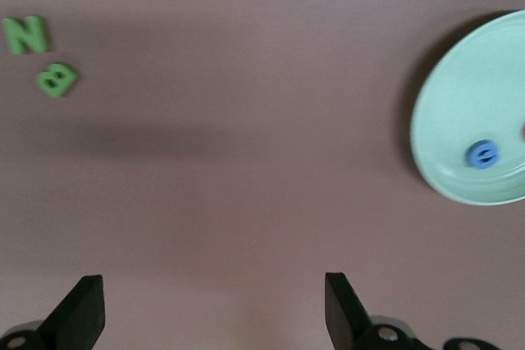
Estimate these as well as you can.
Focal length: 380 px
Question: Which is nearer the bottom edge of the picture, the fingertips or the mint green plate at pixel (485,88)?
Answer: The fingertips.

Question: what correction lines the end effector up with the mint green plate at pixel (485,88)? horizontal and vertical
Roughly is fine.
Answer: Right 260 millimeters and up 90 millimeters.

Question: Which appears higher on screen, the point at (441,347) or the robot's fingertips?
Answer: The robot's fingertips.

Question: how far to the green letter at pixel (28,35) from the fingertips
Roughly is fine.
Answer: 289 millimeters.

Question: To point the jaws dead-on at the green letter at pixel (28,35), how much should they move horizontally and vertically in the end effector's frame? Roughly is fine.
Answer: Left 174 millimeters and up 136 millimeters.

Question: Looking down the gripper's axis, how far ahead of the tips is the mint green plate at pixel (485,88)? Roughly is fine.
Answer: 219 millimeters.

